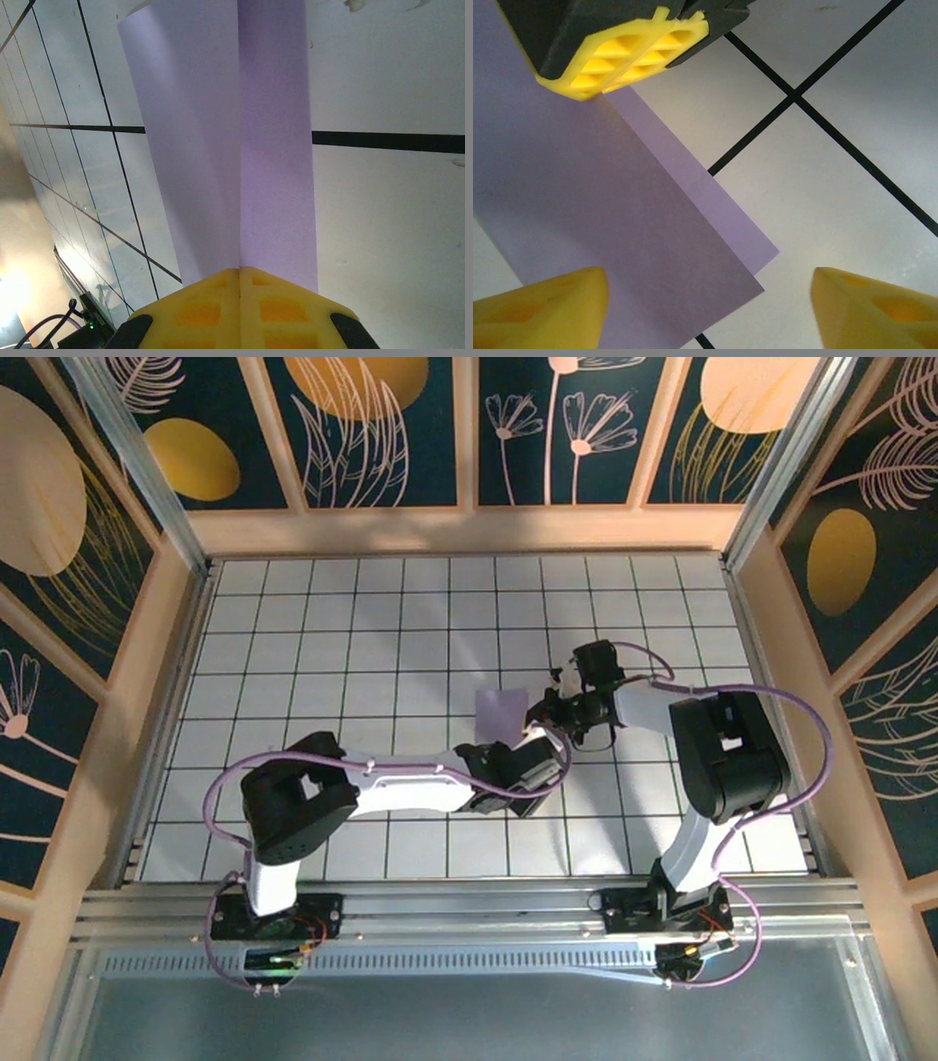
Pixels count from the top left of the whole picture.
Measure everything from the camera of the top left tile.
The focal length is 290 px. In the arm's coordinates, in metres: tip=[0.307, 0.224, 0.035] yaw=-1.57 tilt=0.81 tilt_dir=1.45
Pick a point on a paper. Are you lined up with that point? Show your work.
Paper: pixel (218, 145)
Going straight down, the gripper lands at: (279, 254)
Gap right in the picture ~ -0.029 m
Gap up in the picture ~ 0.036 m
Picture right, in the arm's axes = (cos(yaw), sin(yaw)) = (cos(-1.57), sin(-1.57)) = (0.001, -1.000)
Picture up, in the arm's axes = (-sin(yaw), cos(yaw)) = (1.000, 0.001)
Move = gap right * picture right + gap up * picture up = -0.029 * (0.001, -1.000) + 0.036 * (1.000, 0.001) = (0.036, 0.029) m
Target = tip + move = (0.307, 0.224) + (0.036, 0.029) = (0.343, 0.253) m
Length of the move = sqrt(0.036**2 + 0.029**2) = 0.046 m
Lined up (within 0.02 m)? 0.046 >= 0.02, so no
